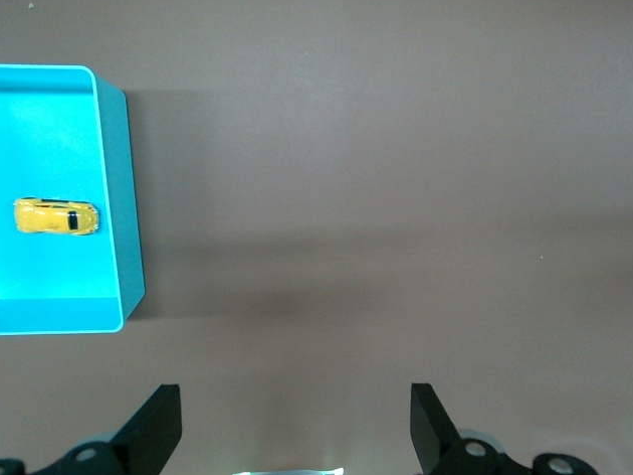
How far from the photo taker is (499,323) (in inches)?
25.12

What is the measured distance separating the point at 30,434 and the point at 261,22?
740mm

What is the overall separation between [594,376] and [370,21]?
0.695 m

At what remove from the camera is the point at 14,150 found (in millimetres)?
543

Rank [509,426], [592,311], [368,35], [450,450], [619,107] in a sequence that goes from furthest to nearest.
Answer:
[509,426] → [592,311] → [619,107] → [368,35] → [450,450]

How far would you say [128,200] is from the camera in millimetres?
534

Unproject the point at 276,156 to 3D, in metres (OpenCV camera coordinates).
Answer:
(-0.057, -0.116, 0.562)

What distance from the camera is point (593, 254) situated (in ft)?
2.028

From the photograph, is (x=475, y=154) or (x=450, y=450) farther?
(x=475, y=154)

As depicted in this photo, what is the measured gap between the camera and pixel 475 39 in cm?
53.8

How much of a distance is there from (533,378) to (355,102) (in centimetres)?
55.5

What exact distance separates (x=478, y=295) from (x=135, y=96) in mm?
593

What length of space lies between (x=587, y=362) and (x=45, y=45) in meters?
0.963

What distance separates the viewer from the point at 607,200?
599mm

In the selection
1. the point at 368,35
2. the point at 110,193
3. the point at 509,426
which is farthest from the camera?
the point at 509,426

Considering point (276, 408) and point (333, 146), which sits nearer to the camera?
point (333, 146)

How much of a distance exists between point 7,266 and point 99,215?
16.0 cm

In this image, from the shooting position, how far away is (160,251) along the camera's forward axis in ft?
1.918

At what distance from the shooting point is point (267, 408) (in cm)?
65.2

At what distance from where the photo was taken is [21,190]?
55.5 cm

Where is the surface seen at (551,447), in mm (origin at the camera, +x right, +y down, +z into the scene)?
(433, 386, 701)

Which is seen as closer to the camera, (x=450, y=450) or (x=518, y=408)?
(x=450, y=450)

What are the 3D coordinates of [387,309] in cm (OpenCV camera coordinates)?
(11.4, 11.5, 62.2)
